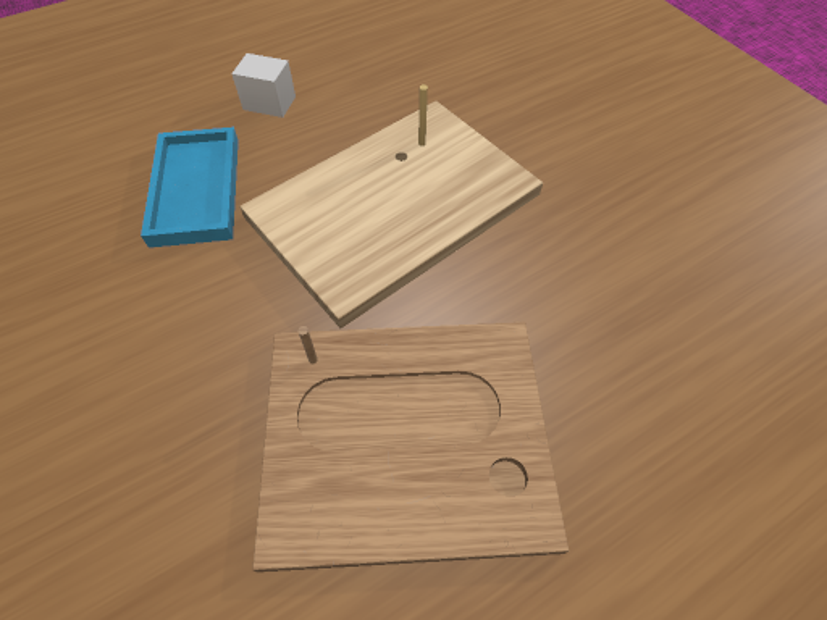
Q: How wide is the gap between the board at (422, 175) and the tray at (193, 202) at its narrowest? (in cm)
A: 0.7
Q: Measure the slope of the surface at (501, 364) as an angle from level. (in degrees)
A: 0
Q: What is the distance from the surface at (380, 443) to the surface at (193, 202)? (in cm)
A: 23.1
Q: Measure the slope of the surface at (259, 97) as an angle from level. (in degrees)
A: 90
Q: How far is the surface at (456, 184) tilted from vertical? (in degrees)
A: 90
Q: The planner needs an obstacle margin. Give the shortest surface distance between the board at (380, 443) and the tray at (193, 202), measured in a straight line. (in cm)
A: 9.2
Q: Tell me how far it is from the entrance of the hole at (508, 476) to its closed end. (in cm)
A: 0.8
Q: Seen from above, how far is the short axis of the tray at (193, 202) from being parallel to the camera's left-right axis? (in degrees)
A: 9
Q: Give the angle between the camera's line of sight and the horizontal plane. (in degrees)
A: 58
